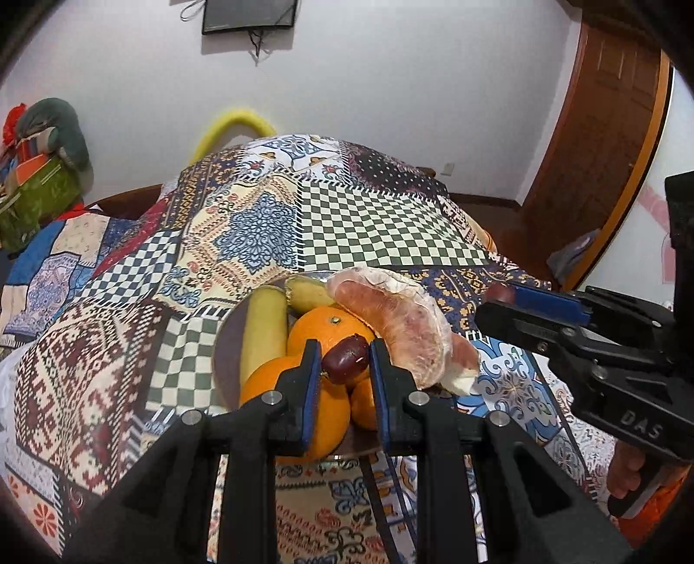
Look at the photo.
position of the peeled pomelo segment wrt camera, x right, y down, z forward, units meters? [0.036, 0.030, 0.168]
